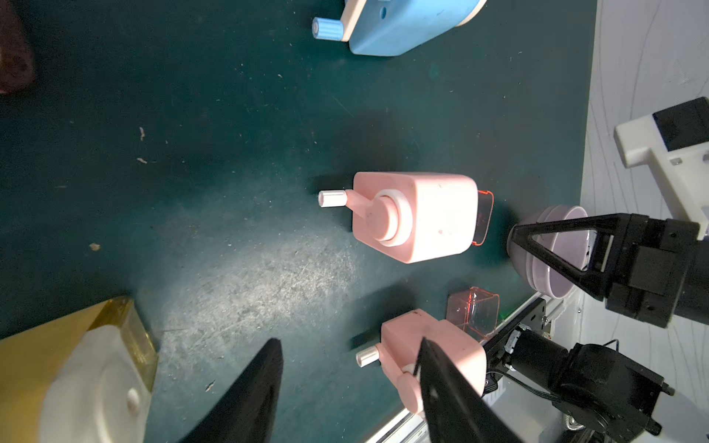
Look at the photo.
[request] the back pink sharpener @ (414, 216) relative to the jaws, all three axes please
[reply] 4.0 cm to the right, 1.9 cm up and 7.5 cm forward
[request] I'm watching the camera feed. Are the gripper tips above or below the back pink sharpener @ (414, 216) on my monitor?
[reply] below
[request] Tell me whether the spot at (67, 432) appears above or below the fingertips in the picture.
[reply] below
